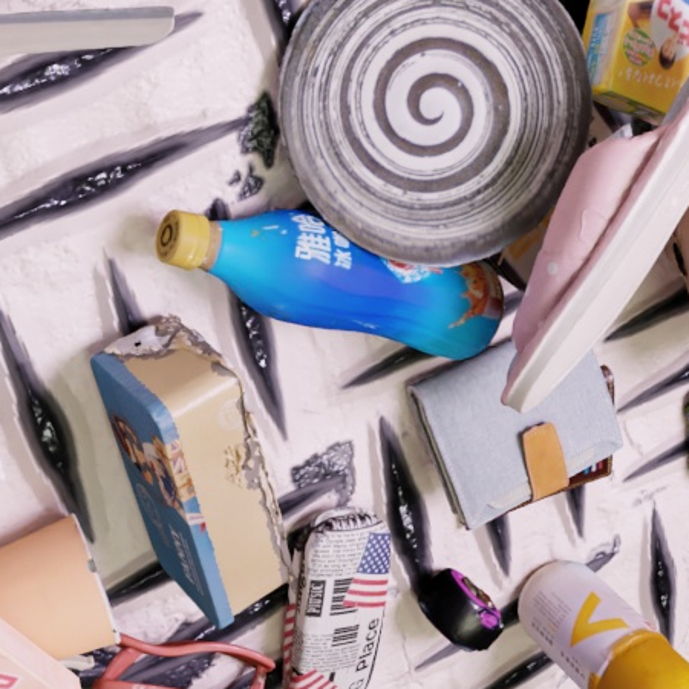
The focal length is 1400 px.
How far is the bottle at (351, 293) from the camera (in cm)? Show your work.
Edges: (158, 228), (501, 324)
Actual span ≈ 20.3 cm
Span in the image = sqrt((501 - 158)^2 + (324 - 228)^2) = 356 px
Distance from the camera = focal length * actual span / span in the image = 1400 * 20.3 / 356 = 79.8 cm
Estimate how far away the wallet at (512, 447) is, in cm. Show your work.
Edges: (434, 458), (613, 383)
Actual span ≈ 12.8 cm
Span in the image = sqrt((613 - 434)^2 + (458 - 383)^2) = 194 px
Distance from the camera = focal length * actual span / span in the image = 1400 * 12.8 / 194 = 92.4 cm
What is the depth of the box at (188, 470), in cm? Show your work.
Edges: (150, 319), (245, 609)
Actual span ≈ 17.5 cm
Span in the image = sqrt((245 - 150)^2 + (609 - 319)^2) = 305 px
Distance from the camera = focal length * actual span / span in the image = 1400 * 17.5 / 305 = 80.3 cm
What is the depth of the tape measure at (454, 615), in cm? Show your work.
Edges: (422, 576), (494, 642)
Actual span ≈ 6.8 cm
Span in the image = sqrt((494 - 422)^2 + (642 - 576)^2) = 98 px
Distance from the camera = focal length * actual span / span in the image = 1400 * 6.8 / 98 = 97.1 cm
